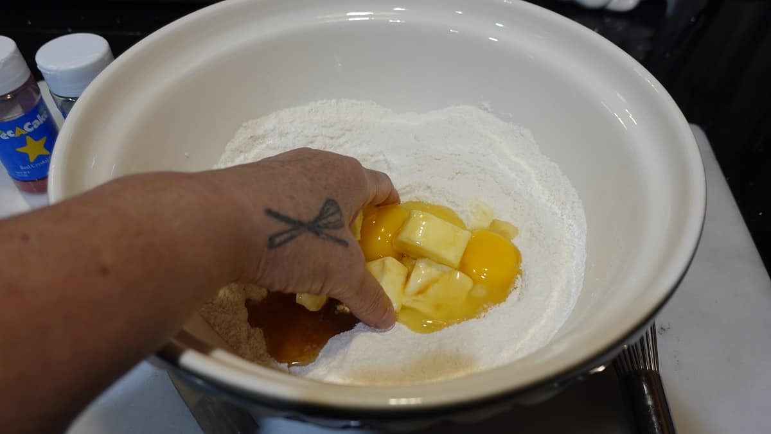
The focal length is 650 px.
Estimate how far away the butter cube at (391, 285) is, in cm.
35.3
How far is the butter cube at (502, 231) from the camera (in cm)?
39.8
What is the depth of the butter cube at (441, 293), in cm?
35.1
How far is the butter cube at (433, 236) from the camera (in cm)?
36.1
